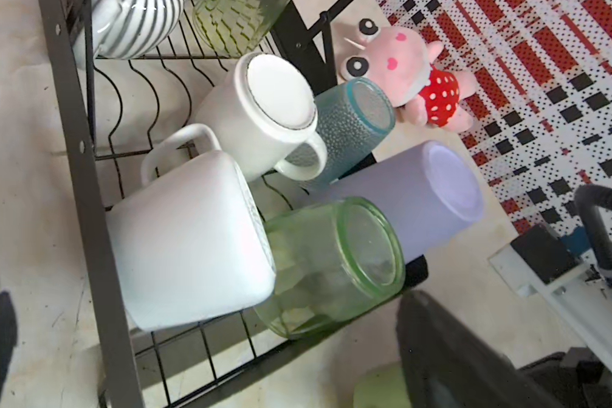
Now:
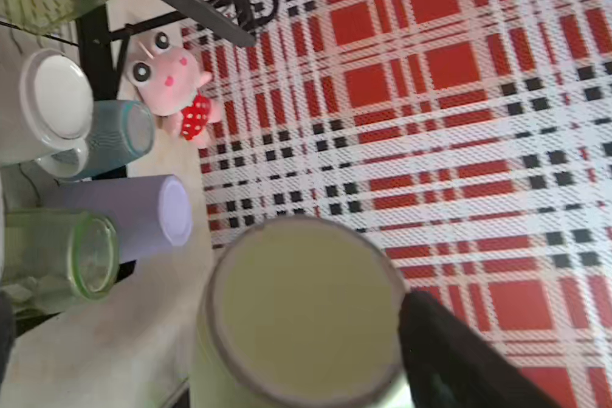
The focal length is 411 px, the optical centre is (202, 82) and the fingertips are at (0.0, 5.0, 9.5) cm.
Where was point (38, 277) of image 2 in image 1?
[315, 277]
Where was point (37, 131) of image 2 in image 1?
[265, 127]
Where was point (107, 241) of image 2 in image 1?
[379, 231]
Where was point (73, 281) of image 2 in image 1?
[354, 275]
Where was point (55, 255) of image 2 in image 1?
[325, 251]
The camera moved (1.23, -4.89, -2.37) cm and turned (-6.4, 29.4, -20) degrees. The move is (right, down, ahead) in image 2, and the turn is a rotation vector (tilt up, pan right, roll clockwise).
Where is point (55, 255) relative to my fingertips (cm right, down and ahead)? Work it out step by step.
Match in image 1: (325, 251)
Lens distortion: small
Corrected for the turn = (325, 251) rotated by (6.4, -29.4, 20) degrees = (56, 196)
Shift in y = 196 − 255 = -59 px
Pixels from centre = 196 − 82 = 114 px
Depth = (focal length × move down − pixels from centre × move ahead) ÷ shift = (411 × (-4.89) − 114 × (-2.37)) ÷ (-59) = (-2009.79 − (-270.18)) ÷ (-59) = -1739.61 ÷ (-59) = 29.5 cm
Right of the camera ≈ -10.6 cm
Down from the camera ≈ 11.6 cm
Offset = (right, down, depth) − fingertips = (-10.6, 11.6, 29.5) − (0.0, 5.0, 9.5) = (-10.6, 6.6, 20.0) cm
Is that point where the fingertips would close? no
